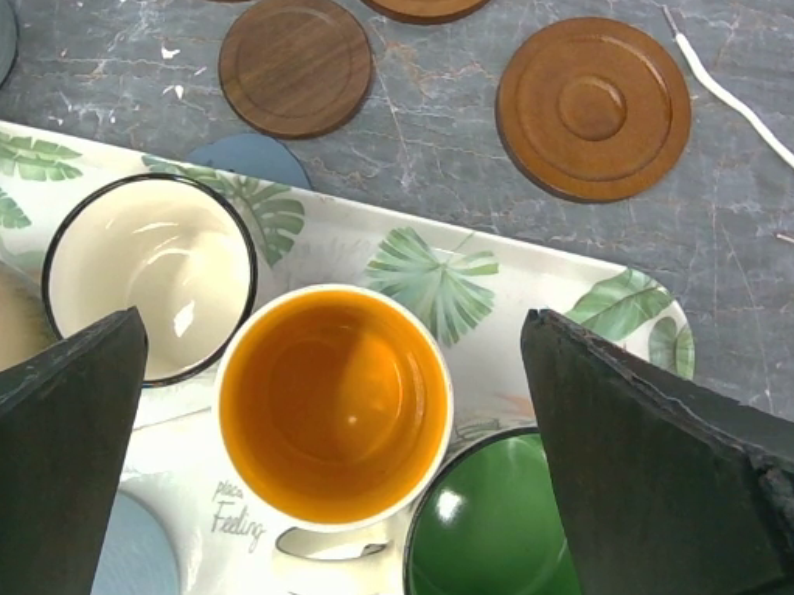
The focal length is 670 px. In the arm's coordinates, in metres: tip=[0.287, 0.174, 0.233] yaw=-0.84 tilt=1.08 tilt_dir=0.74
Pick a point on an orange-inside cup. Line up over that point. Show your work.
Orange-inside cup: pixel (334, 386)
Spot straight below the gripper: (341, 356)
Offset right in the picture ≈ -0.003 m
Offset up in the picture ≈ -0.016 m
Picture right, in the arm's axes = (cos(yaw), sin(yaw)) = (cos(-0.84), sin(-0.84)) = (0.667, -0.745)
Picture up, in the arm's axes = (-sin(yaw), cos(yaw)) = (0.745, 0.667)
Move = offset right * picture right + offset up * picture up = -0.003 * (0.667, -0.745) + (-0.016) * (0.745, 0.667) = (-0.014, -0.008) m
New position = tip + move = (0.287, 0.174) + (-0.014, -0.008) = (0.273, 0.166) m
Length of the move = sqrt((-0.014)^2 + (-0.008)^2) = 0.016 m
Lined up before moving (within 0.02 m)? 0.016 < 0.02, so yes
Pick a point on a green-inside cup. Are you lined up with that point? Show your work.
Green-inside cup: pixel (490, 567)
Spot straight below the gripper: (341, 356)
Offset right in the picture ≈ 0.075 m
Offset up in the picture ≈ -0.105 m
Picture right, in the arm's axes = (cos(yaw), sin(yaw)) = (cos(-0.84), sin(-0.84)) = (0.667, -0.745)
Picture up, in the arm's axes = (-sin(yaw), cos(yaw)) = (0.745, 0.667)
Move = offset right * picture right + offset up * picture up = 0.075 * (0.667, -0.745) + (-0.105) * (0.745, 0.667) = (-0.028, -0.126) m
New position = tip + move = (0.287, 0.174) + (-0.028, -0.126) = (0.259, 0.048) m
Length of the move = sqrt((-0.028)^2 + (-0.126)^2) = 0.129 m
Lined up (within 0.02 m)? 0.129 >= 0.02, so no
